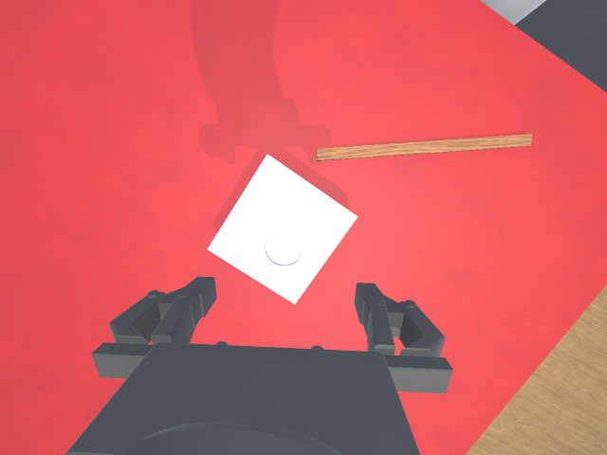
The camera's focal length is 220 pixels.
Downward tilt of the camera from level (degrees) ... 81 degrees
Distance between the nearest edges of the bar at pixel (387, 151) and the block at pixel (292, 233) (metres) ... 0.028 m
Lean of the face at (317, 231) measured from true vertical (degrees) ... 90 degrees
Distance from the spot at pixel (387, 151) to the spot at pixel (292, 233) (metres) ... 0.148 m
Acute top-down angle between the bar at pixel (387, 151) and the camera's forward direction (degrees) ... 89 degrees
